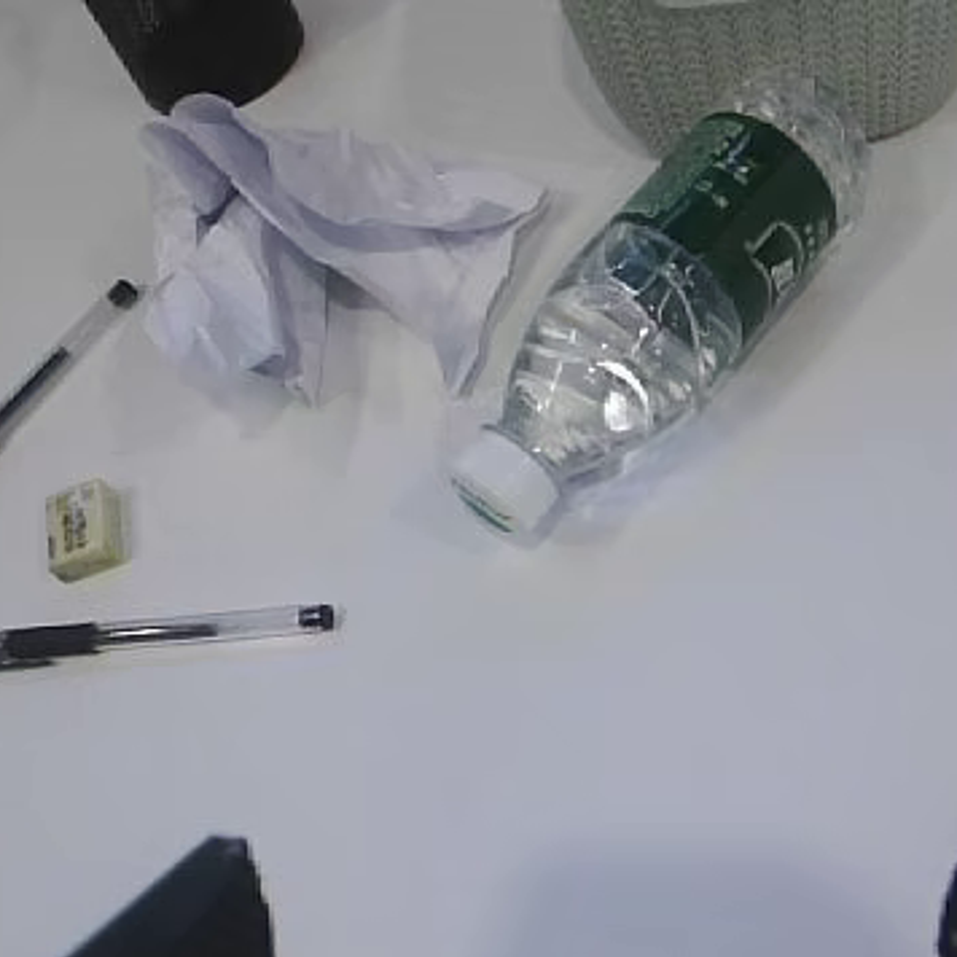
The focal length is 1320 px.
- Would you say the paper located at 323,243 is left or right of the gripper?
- left
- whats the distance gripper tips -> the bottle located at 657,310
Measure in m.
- approx. 0.301 meters
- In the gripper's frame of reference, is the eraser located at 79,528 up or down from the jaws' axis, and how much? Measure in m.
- 0.096 meters down
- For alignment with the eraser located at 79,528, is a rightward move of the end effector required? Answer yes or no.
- no
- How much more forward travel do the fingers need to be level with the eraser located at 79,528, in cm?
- approx. 33.4 centimeters
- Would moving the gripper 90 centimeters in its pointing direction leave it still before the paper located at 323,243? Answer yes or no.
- no
